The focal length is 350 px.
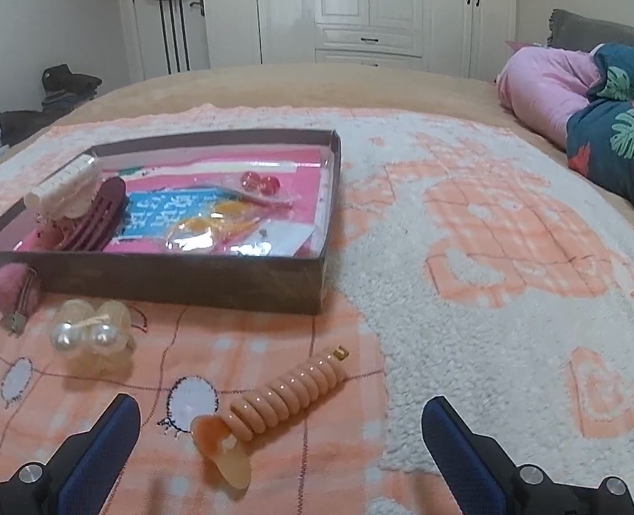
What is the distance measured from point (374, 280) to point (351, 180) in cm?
14.2

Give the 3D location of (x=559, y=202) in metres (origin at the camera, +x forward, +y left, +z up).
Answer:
(0.335, -0.281, 0.073)

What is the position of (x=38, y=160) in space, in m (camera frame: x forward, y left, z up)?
(0.466, 0.484, 0.194)

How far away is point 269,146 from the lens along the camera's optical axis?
1.190 feet

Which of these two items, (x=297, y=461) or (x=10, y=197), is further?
(x=10, y=197)

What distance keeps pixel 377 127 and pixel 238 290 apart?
393mm

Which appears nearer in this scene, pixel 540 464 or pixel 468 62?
pixel 540 464

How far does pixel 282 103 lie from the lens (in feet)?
2.11

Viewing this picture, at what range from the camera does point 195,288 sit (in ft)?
0.62

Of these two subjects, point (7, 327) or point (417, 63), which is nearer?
point (7, 327)

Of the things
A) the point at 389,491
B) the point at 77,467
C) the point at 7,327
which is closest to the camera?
the point at 77,467

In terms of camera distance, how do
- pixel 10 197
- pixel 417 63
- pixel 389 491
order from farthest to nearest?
pixel 417 63, pixel 10 197, pixel 389 491

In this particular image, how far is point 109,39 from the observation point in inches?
91.40

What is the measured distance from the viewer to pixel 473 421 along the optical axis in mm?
132

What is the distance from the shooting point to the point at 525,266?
0.23m

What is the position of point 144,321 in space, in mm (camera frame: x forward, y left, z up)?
(185, 100, -36)

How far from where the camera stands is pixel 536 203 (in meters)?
0.33

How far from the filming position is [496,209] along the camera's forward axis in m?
0.30

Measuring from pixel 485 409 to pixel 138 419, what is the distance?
0.471ft

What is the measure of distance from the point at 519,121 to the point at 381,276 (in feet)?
2.75

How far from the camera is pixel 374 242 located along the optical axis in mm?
248

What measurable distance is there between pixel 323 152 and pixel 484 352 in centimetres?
26.2

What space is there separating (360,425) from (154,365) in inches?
4.16
